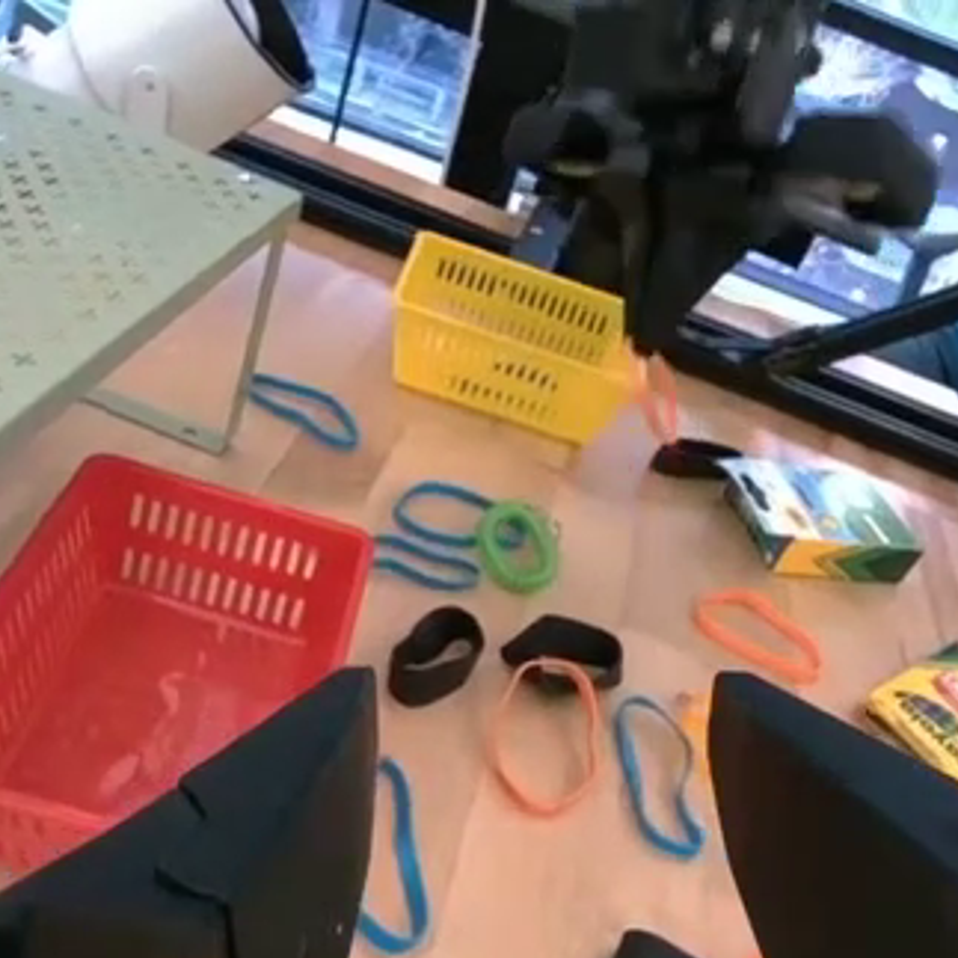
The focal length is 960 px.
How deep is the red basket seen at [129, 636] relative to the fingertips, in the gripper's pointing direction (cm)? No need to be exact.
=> Approx. 24cm.
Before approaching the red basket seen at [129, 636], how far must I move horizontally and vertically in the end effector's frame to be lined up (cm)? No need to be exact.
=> 14cm to the left, 11cm down.
